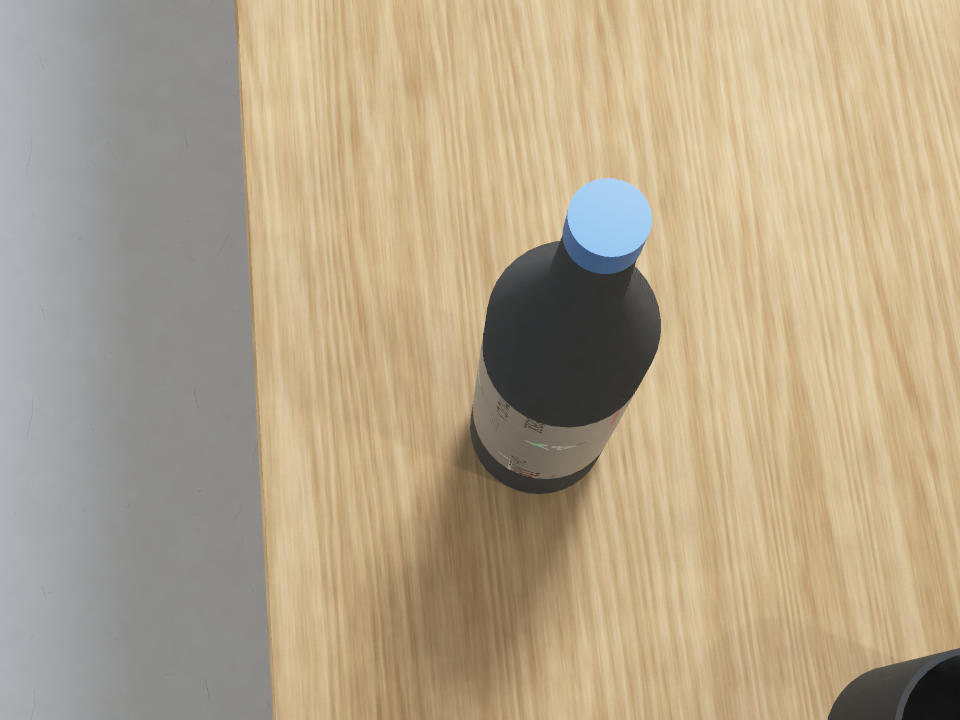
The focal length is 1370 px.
point-to-point distance the bottle @ (x=566, y=344)–the spot at pixel (x=483, y=382):
99 mm
point-to-point distance the spot at pixel (x=605, y=435)–the spot at pixel (x=111, y=441):
1119 mm
point-to-point distance the spot at pixel (x=850, y=637)–the spot at pixel (x=82, y=441):
1144 mm
